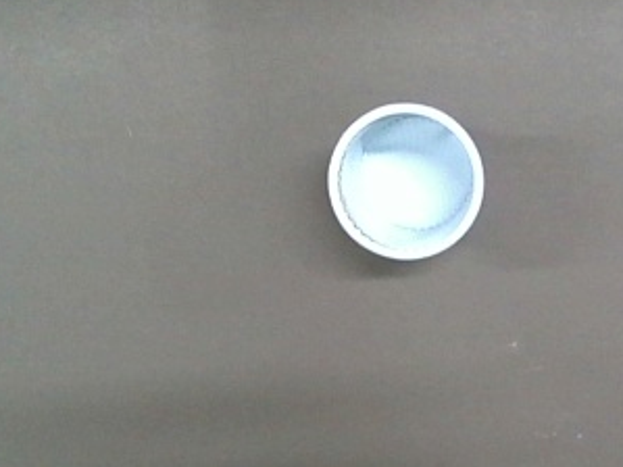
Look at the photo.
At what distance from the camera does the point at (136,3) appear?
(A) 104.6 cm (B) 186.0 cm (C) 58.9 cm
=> (C)
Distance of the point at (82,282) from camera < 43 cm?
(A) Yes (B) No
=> (B)
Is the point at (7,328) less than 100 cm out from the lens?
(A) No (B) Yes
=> (B)
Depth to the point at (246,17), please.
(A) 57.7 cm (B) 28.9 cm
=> (A)
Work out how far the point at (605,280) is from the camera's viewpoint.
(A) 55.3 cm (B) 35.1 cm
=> (A)
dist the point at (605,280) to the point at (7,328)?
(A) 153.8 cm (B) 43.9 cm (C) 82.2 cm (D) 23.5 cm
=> (B)
